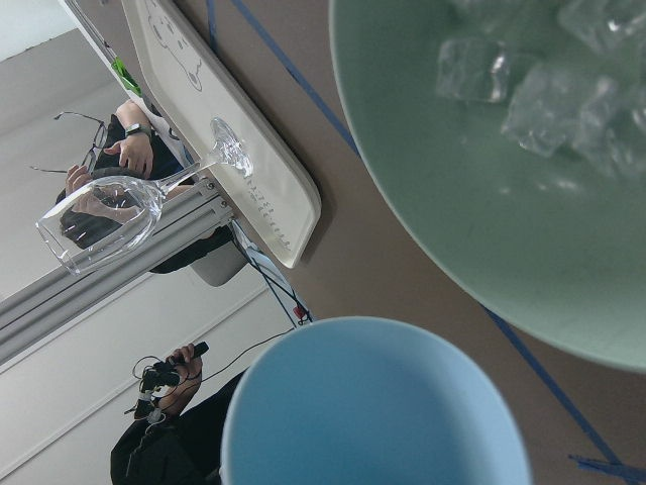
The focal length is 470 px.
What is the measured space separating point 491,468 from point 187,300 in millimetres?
2463

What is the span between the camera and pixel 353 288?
450mm

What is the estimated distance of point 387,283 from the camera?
1.237 ft

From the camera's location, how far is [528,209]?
168mm

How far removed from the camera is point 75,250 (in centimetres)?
42.4

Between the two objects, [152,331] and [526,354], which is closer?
[526,354]

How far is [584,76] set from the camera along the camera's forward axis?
5.52 inches

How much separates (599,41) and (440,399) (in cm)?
12.7

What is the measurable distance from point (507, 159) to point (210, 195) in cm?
53.5

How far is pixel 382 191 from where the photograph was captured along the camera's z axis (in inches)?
6.97

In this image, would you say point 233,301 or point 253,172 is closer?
point 253,172

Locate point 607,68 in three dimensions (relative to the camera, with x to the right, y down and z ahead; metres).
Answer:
(0.081, -0.051, 0.134)

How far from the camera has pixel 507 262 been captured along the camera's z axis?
0.544 ft

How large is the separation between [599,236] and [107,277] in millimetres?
588

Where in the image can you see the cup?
(373, 404)

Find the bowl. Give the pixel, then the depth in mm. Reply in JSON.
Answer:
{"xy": [454, 201], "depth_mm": 176}

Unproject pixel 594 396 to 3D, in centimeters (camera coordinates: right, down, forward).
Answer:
(14.0, 7.8, 24.2)

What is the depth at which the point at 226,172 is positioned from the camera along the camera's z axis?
1.864ft

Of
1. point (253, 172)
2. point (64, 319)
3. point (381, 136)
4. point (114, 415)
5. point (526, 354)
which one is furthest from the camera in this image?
point (114, 415)
